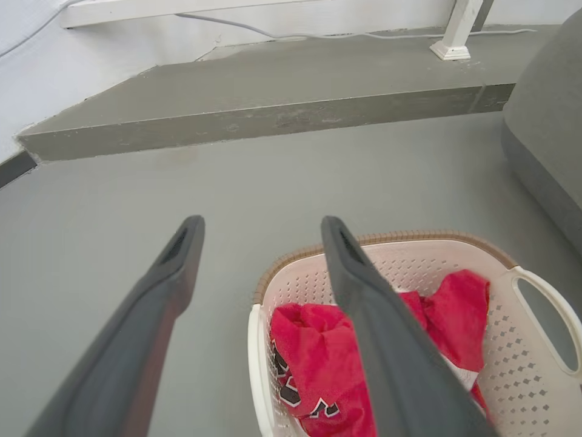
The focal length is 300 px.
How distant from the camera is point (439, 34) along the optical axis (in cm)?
82.7

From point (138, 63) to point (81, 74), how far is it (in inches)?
5.74

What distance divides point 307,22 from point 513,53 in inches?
20.92

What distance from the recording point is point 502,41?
32.07 inches

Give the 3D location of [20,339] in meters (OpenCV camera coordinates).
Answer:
(-0.398, 0.181, 0.380)

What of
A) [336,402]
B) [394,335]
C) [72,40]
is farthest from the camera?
[72,40]

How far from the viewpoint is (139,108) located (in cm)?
59.2

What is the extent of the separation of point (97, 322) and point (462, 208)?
2.068 feet

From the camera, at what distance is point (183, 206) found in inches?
21.07

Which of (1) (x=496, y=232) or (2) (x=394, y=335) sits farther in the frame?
(1) (x=496, y=232)

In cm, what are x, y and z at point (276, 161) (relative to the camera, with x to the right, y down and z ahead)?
(-3.0, -12.0, 61.3)

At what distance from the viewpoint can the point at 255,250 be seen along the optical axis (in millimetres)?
487

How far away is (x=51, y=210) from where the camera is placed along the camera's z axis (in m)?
0.516

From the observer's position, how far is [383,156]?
0.628 meters

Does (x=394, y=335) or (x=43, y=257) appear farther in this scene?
(x=43, y=257)

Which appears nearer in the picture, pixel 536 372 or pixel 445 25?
pixel 536 372

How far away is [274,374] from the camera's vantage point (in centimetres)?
31.0

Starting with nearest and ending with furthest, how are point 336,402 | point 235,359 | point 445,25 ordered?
point 336,402 → point 235,359 → point 445,25

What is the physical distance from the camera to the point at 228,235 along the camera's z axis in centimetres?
50.3

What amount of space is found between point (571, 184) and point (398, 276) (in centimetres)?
28.3

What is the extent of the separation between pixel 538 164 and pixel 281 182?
1.347ft

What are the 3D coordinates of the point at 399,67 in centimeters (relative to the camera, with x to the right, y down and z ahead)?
(25.3, -35.5, 71.0)

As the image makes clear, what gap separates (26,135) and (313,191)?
601mm
